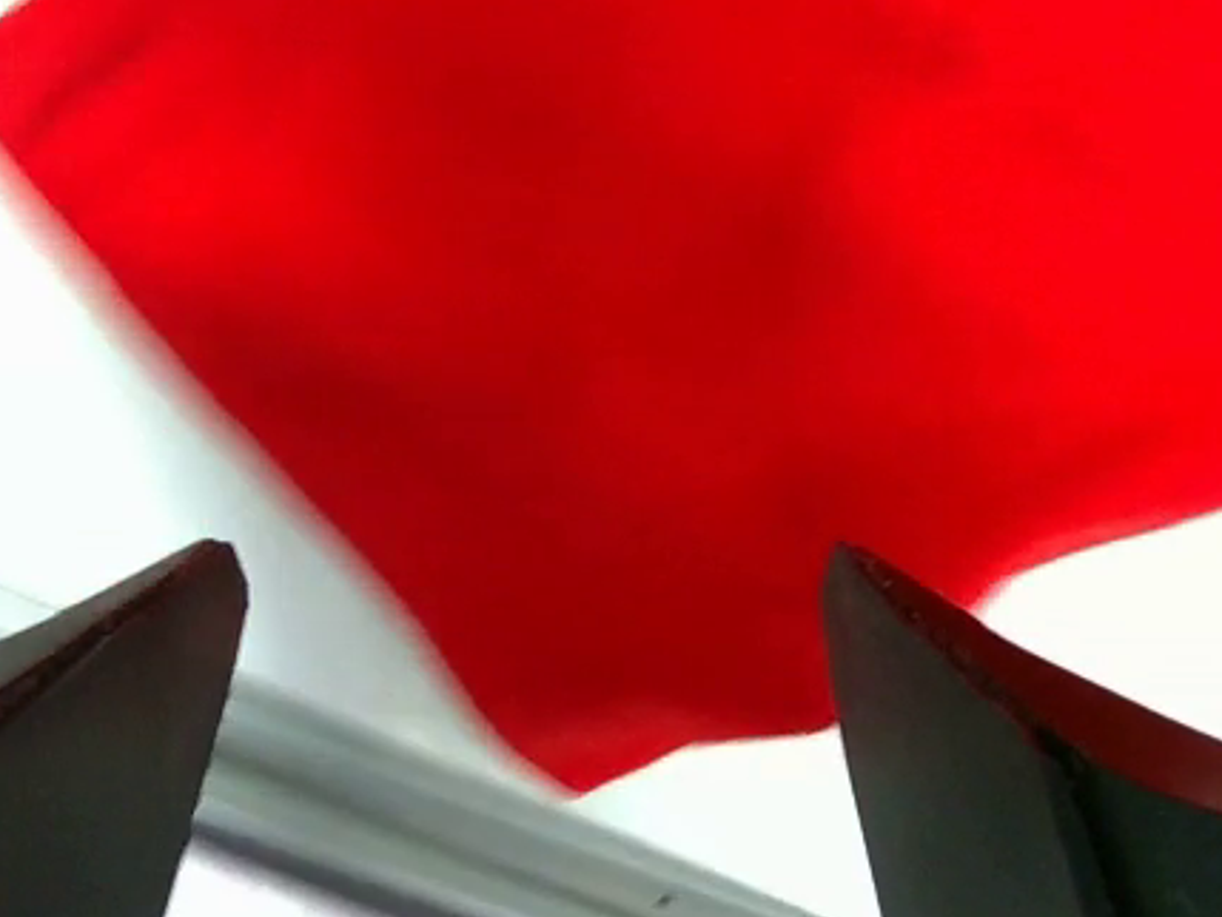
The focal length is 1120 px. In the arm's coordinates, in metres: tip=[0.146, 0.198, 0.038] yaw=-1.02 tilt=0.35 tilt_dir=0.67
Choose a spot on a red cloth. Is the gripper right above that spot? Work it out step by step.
Red cloth: pixel (750, 229)
Going straight down, the gripper lands at: (545, 467)
Offset right in the image ≈ 0.028 m
Offset up in the image ≈ 0.039 m
Image right, in the arm's axes = (cos(yaw), sin(yaw)) = (cos(-1.02), sin(-1.02)) = (0.523, -0.852)
Image up, in the arm's axes = (-sin(yaw), cos(yaw)) = (0.852, 0.523)
Move = offset right * image right + offset up * image up = 0.028 * (0.523, -0.852) + 0.039 * (0.852, 0.523) = (0.048, -0.003) m
New position = tip + move = (0.146, 0.198) + (0.048, -0.003) = (0.194, 0.195) m
Length of the move = sqrt(0.048^2 + (-0.003)^2) = 0.048 m
Lined up (within 0.02 m)? 0.048 >= 0.02, so no
